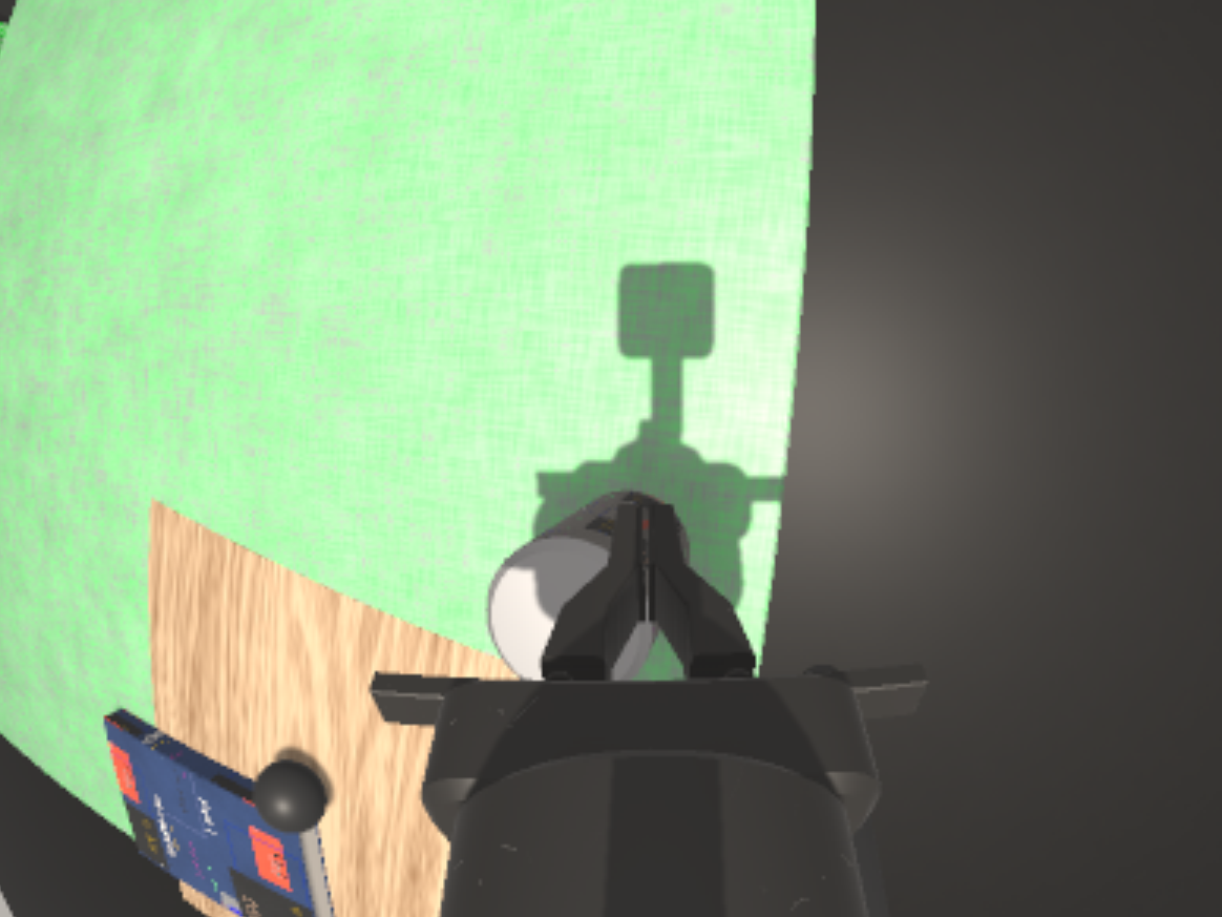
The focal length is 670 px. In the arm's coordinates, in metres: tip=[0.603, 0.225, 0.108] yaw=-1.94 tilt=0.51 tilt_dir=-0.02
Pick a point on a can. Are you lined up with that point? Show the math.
Can: at (555, 578)
Spot straight below the gripper: (706, 462)
Gap right in the image ≈ -0.044 m
Gap up in the image ≈ -0.029 m
Image right, in the arm's axes = (cos(yaw), sin(yaw)) = (cos(-1.94), sin(-1.94)) = (-0.361, -0.933)
Image up, in the arm's axes = (-sin(yaw), cos(yaw)) = (0.933, -0.361)
Move = gap right · image right + gap up · image up = -0.044 · (-0.361, -0.933) + (-0.029) · (0.933, -0.361) = (-0.011, 0.052) m
Target = tip + move = (0.603, 0.225) + (-0.011, 0.052) = (0.592, 0.277) m
Distance to move = √((-0.011)² + 0.052²) = 0.053 m
Lined up (within 0.02 m)? 0.053 ≥ 0.02, so no
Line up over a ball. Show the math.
Ball: at (291, 795)
Spot straight below the gripper: (706, 462)
Gap right in the image ≈ -0.279 m
Gap up in the image ≈ -0.230 m
Image right, in the arm's axes = (cos(yaw), sin(yaw)) = (cos(-1.94), sin(-1.94)) = (-0.361, -0.933)
Image up, in the arm's axes = (-sin(yaw), cos(yaw)) = (0.933, -0.361)
Move = gap right · image right + gap up · image up = -0.279 · (-0.361, -0.933) + (-0.230) · (0.933, -0.361) = (-0.114, 0.343) m
Target = tip + move = (0.603, 0.225) + (-0.114, 0.343) = (0.489, 0.568) m
Distance to move = √((-0.114)² + 0.343²) = 0.361 m
Lined up before the move (within 0.02 m)? 0.361 ≥ 0.02, so no
